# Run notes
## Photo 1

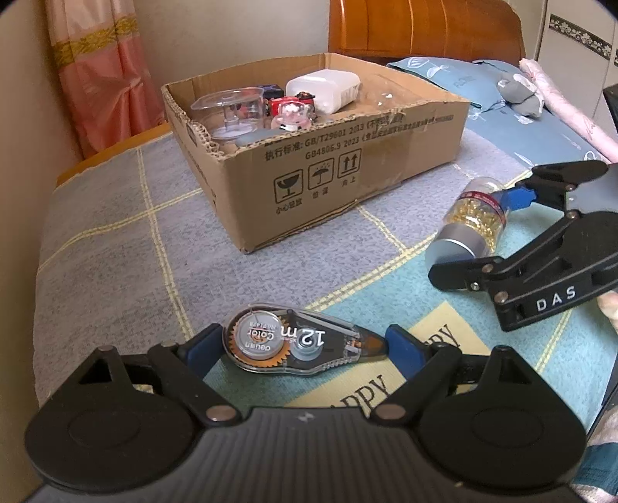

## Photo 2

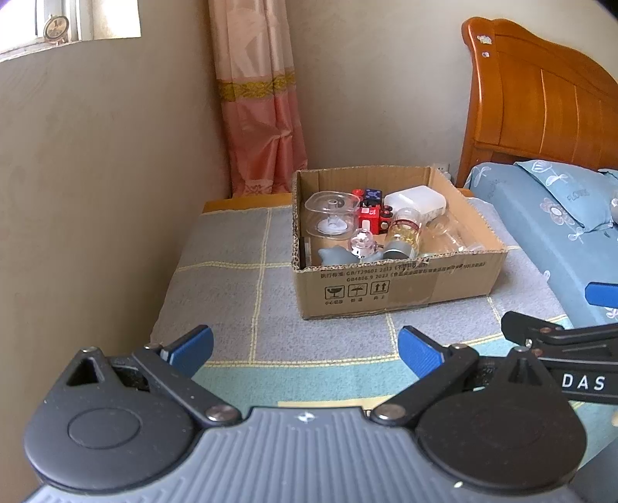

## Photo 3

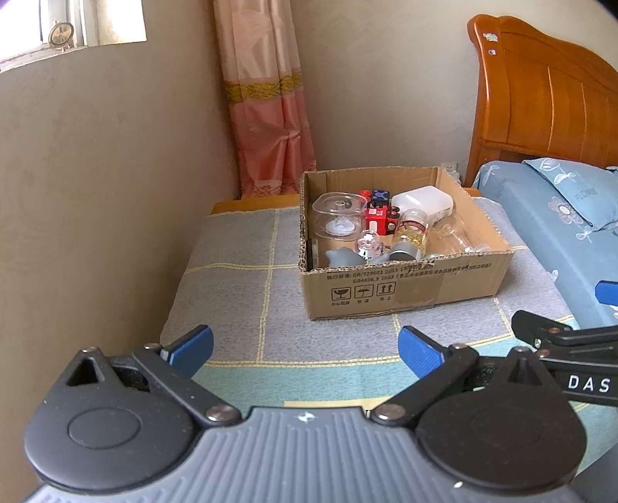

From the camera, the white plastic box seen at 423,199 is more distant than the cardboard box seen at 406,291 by 10 cm.
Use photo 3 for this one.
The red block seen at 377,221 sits 40 cm from the camera.
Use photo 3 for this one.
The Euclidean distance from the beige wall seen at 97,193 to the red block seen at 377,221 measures 38 cm.
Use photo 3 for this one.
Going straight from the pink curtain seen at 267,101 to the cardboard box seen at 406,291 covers 66 cm.
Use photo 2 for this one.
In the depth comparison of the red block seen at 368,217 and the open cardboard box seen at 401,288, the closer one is the open cardboard box.
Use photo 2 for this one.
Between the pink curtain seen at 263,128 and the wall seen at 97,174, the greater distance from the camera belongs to the pink curtain.
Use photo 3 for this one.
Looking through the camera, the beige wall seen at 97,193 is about 29 cm away.
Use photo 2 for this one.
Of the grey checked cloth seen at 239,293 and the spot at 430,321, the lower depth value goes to the spot at 430,321.
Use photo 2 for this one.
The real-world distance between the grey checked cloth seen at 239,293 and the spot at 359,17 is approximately 108 cm.
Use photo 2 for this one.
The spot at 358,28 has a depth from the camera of 81 cm.
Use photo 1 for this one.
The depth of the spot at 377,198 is 24 cm.
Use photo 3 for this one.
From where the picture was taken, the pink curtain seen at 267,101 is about 70 cm away.
